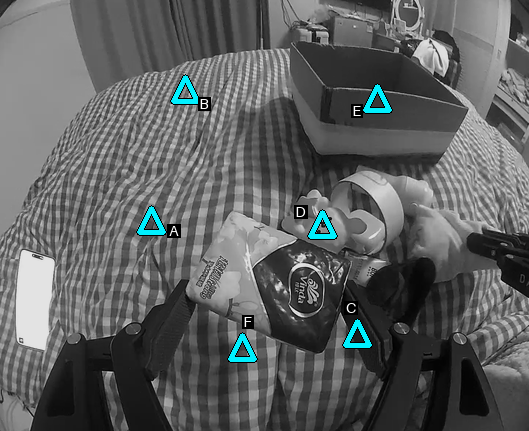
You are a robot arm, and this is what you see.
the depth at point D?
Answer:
19 cm
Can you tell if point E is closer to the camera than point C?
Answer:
no
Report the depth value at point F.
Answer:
18 cm
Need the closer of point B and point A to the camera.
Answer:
point A
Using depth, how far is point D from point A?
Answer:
19 cm
